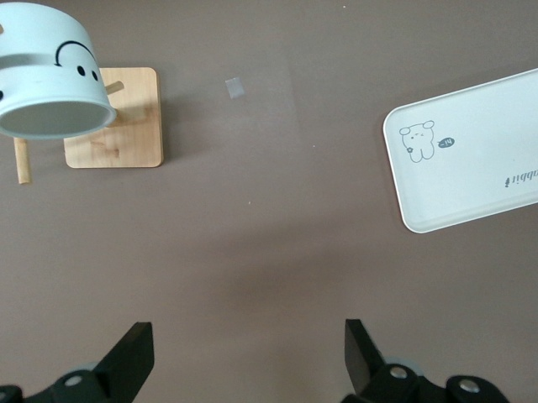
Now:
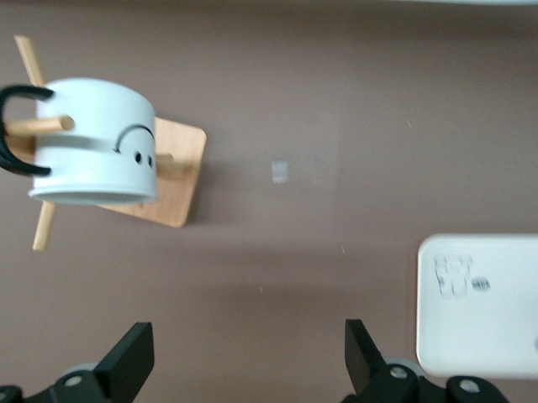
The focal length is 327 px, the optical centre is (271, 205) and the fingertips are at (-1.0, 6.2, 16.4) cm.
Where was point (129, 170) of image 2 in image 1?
[74, 80]
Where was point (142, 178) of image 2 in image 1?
[90, 89]
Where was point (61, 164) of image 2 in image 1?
[9, 85]
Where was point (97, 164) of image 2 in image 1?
[41, 78]
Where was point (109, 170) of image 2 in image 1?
[54, 82]
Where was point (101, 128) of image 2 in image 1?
[36, 44]
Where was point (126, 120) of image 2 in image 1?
[60, 37]
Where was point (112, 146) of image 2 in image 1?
[52, 61]
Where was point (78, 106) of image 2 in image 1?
[6, 26]
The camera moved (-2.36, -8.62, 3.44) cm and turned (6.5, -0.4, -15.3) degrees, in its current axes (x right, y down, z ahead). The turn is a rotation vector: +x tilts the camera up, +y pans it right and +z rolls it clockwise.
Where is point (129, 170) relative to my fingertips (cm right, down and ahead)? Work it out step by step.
Match in image 1: (74, 80)
Lens distortion: small
Corrected for the turn = (74, 80) rotated by (-6.5, 0.4, 15.3) degrees = (119, 77)
Shift in y = 77 - 170 = -93 px
Pixels from centre = 77 - 205 = -128 px
Depth = (focal length * move down - pixels from centre * move ahead) / shift = (327 * (-8.62) - (-128) * 3.44) / (-93) = (-2818.74 - (-440.32)) / (-93) = -2378.42 / (-93) = 25.6 cm
Right of the camera = (x - centre x) * depth / focal length = (129 - 271) * 25.6 / 327 = -11.1 cm
Down from the camera = (y - centre y) * depth / focal length = (170 - 205) * 25.6 / 327 = -2.7 cm
Offset = (right, down, depth) - fingertips = (-11.1, -2.7, 25.6) - (-1.0, 6.2, 16.4) = (-10.1, -8.9, 9.2) cm
Between the fingers? no
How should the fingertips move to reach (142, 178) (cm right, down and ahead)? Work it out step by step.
Match in image 1: (90, 89)
Lens distortion: small
Corrected for the turn = (90, 89) rotated by (-6.5, 0.4, 15.3) degrees = (131, 88)
Shift in y = 88 - 178 = -90 px
Pixels from centre = 88 - 205 = -117 px
Depth = (focal length * move down - pixels from centre * move ahead) / shift = (327 * (-8.62) - (-117) * 3.44) / (-90) = (-2818.74 - (-402.48)) / (-90) = -2416.26 / (-90) = 26.8 cm
Right of the camera = (x - centre x) * depth / focal length = (142 - 271) * 26.8 / 327 = -10.6 cm
Down from the camera = (y - centre y) * depth / focal length = (178 - 205) * 26.8 / 327 = -2.2 cm
Offset = (right, down, depth) - fingertips = (-10.6, -2.2, 26.8) - (-1.0, 6.2, 16.4) = (-9.6, -8.4, 10.4) cm
Between the fingers? no
